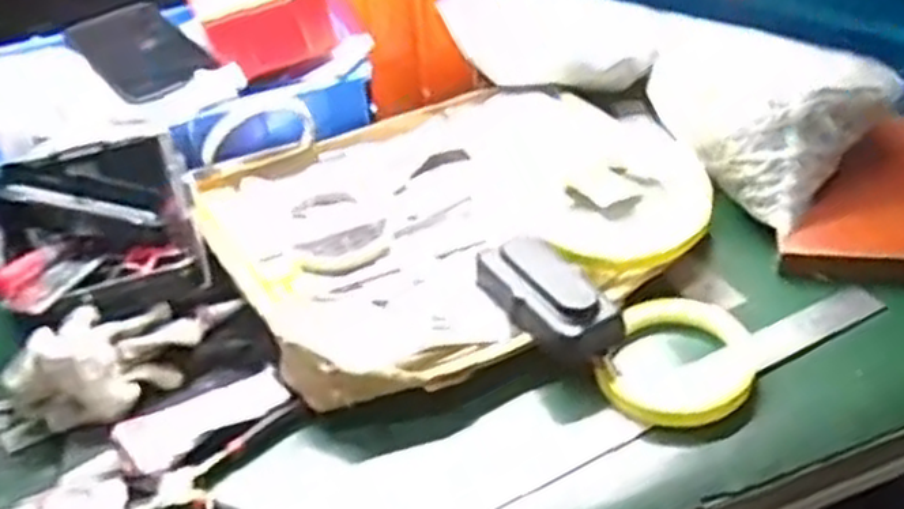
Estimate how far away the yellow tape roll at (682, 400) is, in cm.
57.4
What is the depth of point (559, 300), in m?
0.58
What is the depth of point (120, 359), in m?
0.56
